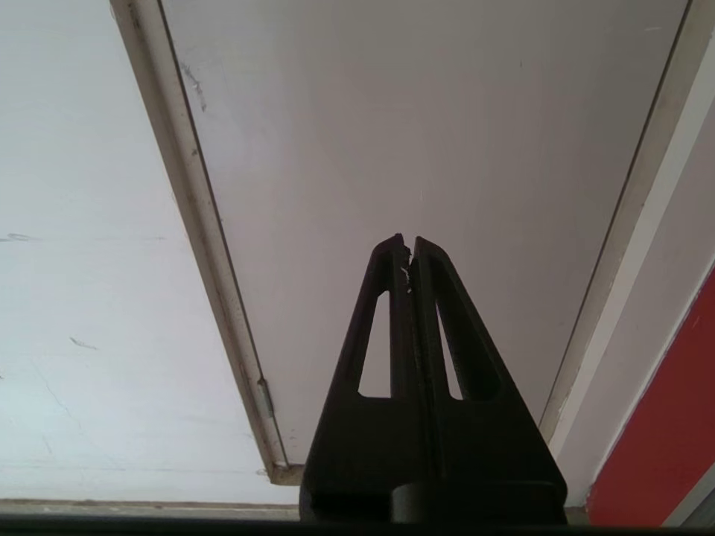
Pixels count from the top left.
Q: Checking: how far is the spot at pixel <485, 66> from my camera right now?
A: 19.0 in.
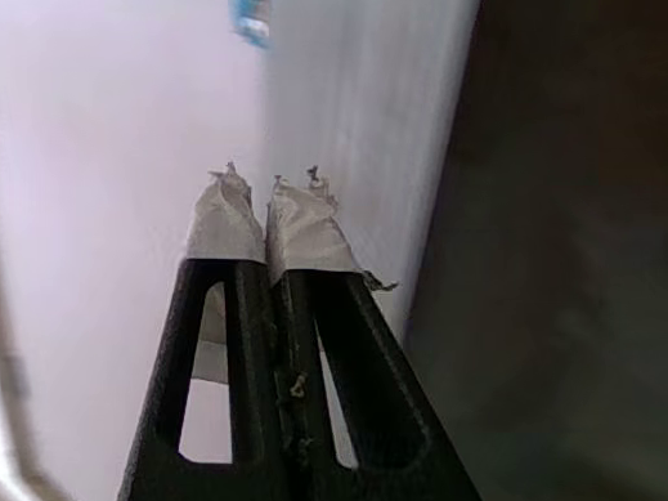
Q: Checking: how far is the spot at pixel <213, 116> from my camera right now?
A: 24.7 in.
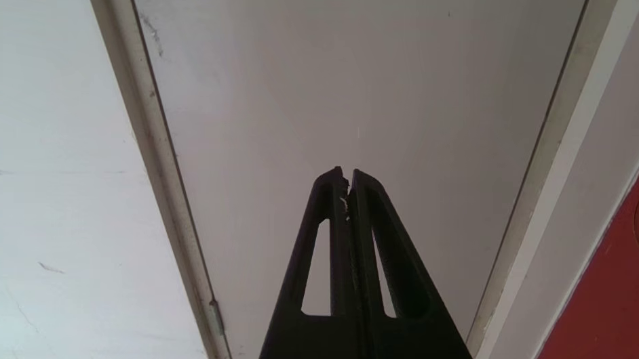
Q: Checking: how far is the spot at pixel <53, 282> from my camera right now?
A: 28.6 in.
